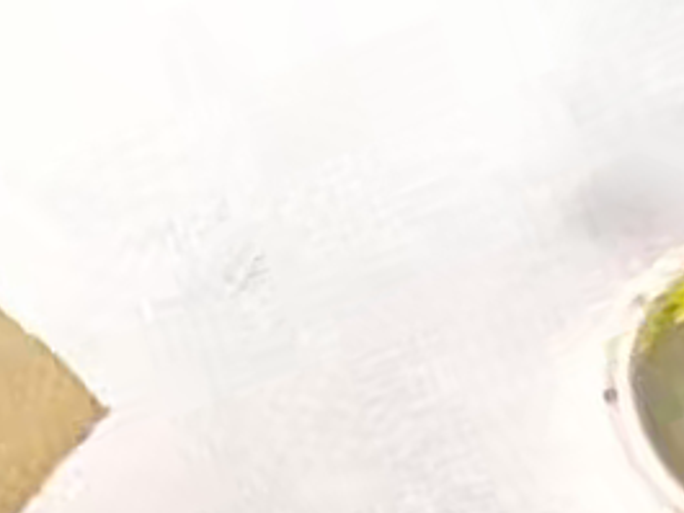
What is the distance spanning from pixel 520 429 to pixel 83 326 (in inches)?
3.84

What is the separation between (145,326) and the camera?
412 mm

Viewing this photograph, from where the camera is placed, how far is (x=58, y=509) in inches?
14.87

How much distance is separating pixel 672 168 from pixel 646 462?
9.8 cm

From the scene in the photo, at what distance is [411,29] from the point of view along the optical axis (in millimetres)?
481

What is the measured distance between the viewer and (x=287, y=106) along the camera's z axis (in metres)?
0.463

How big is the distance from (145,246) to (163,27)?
0.073m

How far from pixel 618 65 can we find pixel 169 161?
118 millimetres

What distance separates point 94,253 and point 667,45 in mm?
160

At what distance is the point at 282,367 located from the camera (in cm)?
40.5

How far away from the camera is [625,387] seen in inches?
15.33

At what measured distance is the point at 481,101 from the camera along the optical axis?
1.538 feet

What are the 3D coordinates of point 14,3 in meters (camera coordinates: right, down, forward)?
(-0.086, -0.067, 0.476)

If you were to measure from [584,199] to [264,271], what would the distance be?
80mm

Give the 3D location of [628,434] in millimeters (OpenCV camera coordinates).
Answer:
(57, 36, 386)

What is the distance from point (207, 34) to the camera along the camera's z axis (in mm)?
475

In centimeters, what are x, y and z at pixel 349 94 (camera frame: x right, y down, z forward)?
(0.2, -4.1, 46.8)

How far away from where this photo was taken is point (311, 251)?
0.434m
